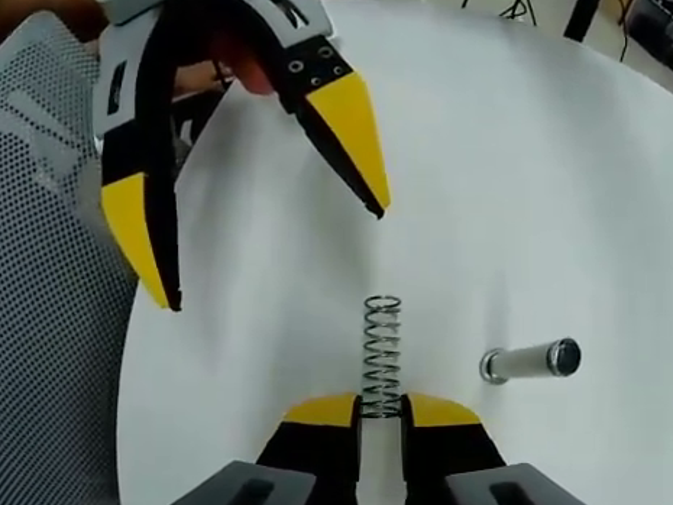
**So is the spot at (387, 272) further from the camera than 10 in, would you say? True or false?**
False.

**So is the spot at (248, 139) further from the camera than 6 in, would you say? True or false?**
True.

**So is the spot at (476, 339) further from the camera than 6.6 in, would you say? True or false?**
False.

